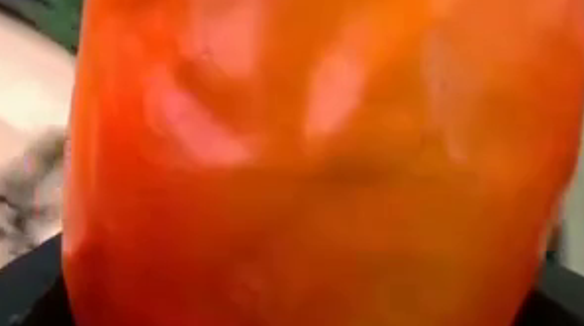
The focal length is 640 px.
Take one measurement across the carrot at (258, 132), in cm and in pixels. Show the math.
True size ≈ 5.3 cm
Edge pixels: (70, 132), (581, 132)
Size in pixels = 581 - 70 = 511 px
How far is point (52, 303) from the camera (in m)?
0.08
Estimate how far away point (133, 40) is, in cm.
6.1
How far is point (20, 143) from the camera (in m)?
0.35
